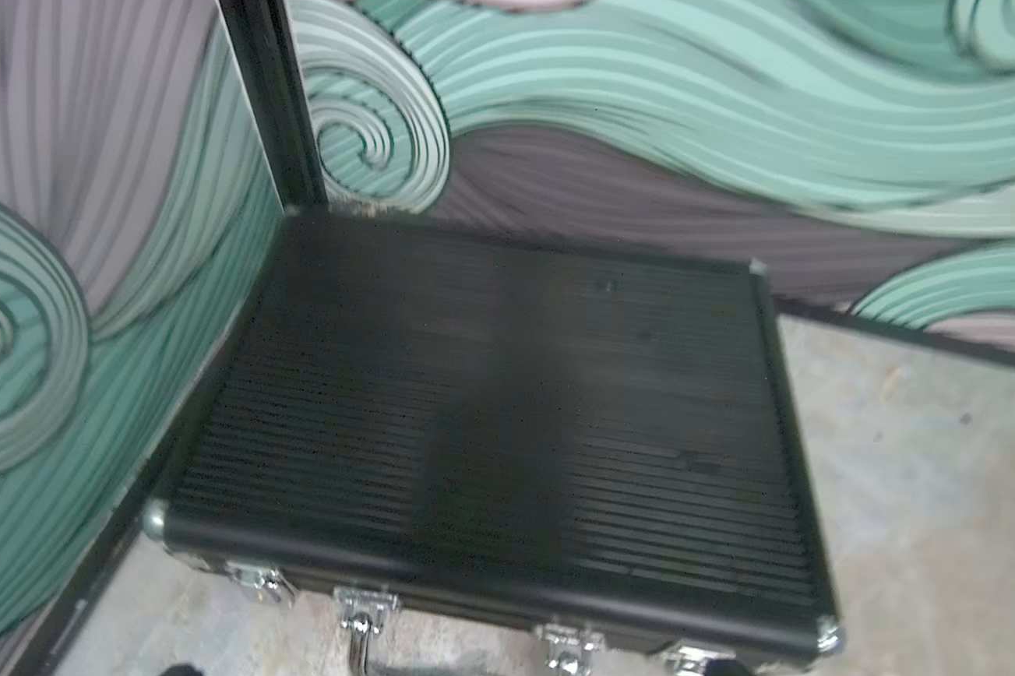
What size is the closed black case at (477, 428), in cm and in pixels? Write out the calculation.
True size: about 28.6 cm
Edges: (206, 391), (809, 474)
Apparent size = sqrt((809 - 206)^2 + (474 - 391)^2) = 609 px
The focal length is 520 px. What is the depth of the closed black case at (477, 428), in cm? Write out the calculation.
Distance = focal length * true size / apparent size = 520 * 28.6 / 609 = 24.4 cm
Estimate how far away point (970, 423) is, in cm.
32.1
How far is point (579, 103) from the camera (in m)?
0.34
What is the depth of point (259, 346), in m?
0.28
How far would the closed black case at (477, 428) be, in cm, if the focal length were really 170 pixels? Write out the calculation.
Distance = focal length * true size / apparent size = 170 * 28.6 / 609 = 8.0 cm
